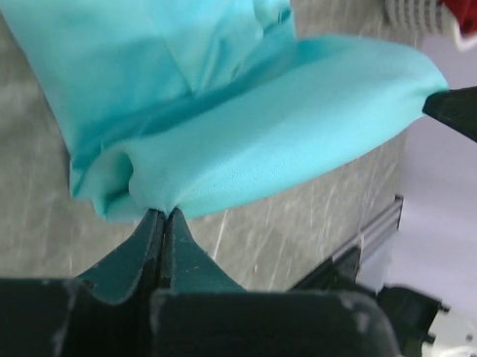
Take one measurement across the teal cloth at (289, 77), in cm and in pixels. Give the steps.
True size ≈ 25.7 cm
Endpoints: (37, 77), (442, 77)
Apparent size = 442 - 37 = 405 px
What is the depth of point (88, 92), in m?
0.234
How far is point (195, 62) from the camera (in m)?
0.279
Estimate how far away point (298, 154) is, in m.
0.182
